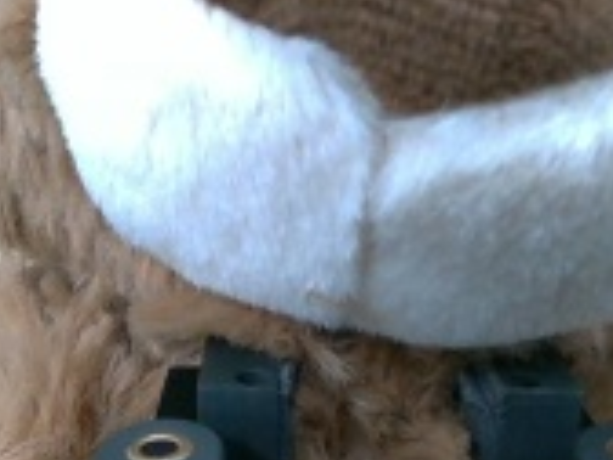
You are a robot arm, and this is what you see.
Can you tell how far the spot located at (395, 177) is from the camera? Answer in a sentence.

I'd estimate 7.1 centimeters.

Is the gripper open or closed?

It looks open.

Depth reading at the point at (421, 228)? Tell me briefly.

Approximately 7.2 centimeters.

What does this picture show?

A close-up of a white, fuzzy, seamed plush piece against brown fur, with a knitted-looking brown area behind it and dark gripper parts along the bottom edge.

